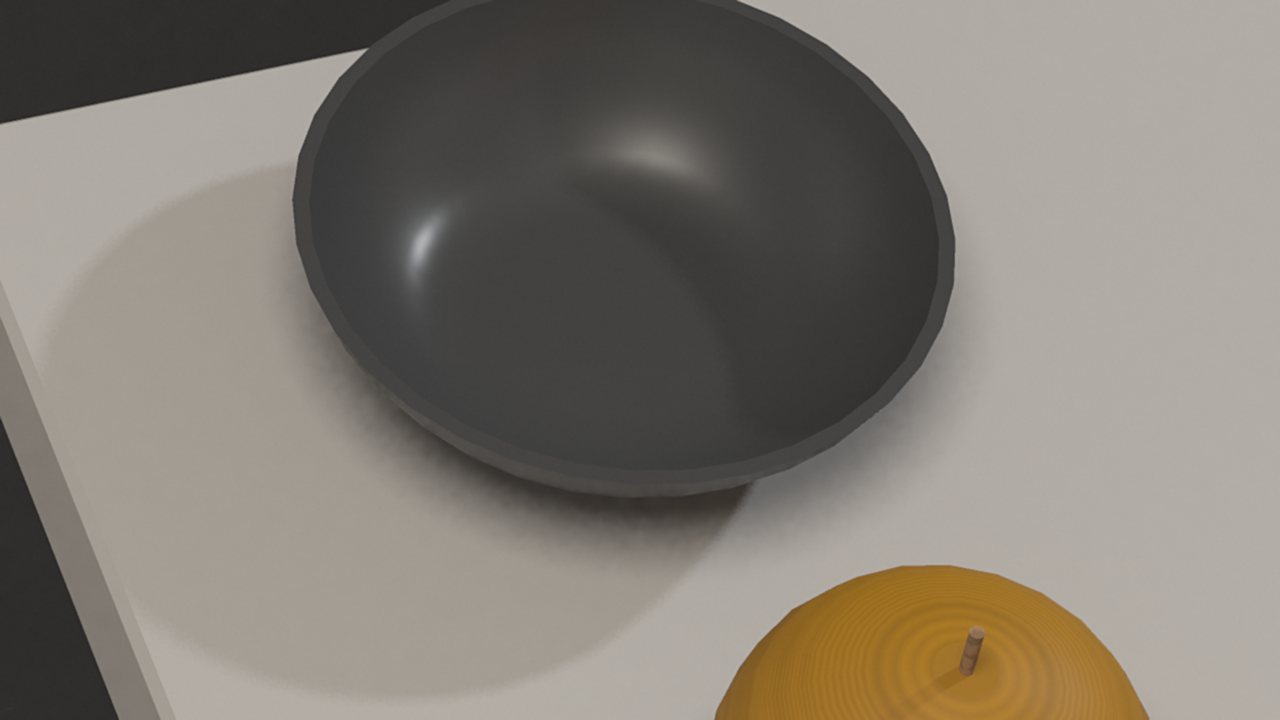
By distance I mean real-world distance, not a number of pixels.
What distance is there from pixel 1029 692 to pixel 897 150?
0.15m

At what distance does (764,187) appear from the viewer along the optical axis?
995 mm

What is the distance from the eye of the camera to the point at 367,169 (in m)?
0.97

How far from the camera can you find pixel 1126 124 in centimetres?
103.0

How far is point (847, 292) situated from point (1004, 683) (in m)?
0.14

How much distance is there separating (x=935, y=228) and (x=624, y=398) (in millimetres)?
64

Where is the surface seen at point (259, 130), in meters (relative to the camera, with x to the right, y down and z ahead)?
(-0.071, -0.043, 1.002)

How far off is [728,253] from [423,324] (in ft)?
0.20

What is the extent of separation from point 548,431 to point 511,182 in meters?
0.06

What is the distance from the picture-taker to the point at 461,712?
924 millimetres

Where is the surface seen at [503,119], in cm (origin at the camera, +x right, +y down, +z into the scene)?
(-2.5, -4.4, 99.5)

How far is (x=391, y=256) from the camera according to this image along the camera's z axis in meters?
0.97

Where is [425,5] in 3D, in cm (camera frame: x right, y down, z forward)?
(-4.8, -7.9, 120.0)

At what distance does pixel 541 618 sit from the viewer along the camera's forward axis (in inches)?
36.97

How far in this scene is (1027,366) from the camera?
0.99m

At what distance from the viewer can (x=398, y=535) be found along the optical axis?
94.7cm

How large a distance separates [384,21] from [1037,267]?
24.2cm

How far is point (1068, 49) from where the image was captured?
3.413 ft
